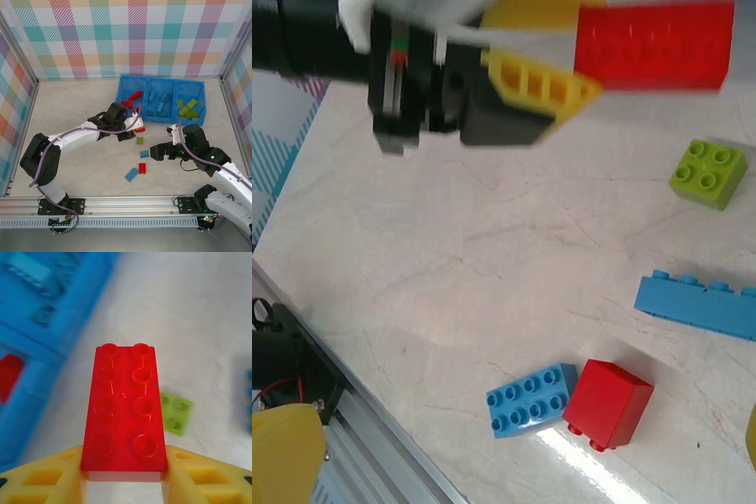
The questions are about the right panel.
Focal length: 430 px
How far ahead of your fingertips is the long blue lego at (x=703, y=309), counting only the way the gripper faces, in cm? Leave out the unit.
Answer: 11.8
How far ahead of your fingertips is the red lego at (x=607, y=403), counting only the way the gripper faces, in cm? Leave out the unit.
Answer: 10.9
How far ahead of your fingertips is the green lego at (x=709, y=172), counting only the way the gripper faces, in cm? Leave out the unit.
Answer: 17.7
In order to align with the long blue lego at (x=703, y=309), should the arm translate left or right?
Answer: right
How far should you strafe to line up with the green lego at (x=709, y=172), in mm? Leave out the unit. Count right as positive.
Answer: 104
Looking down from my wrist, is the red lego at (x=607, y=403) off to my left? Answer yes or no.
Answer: No.
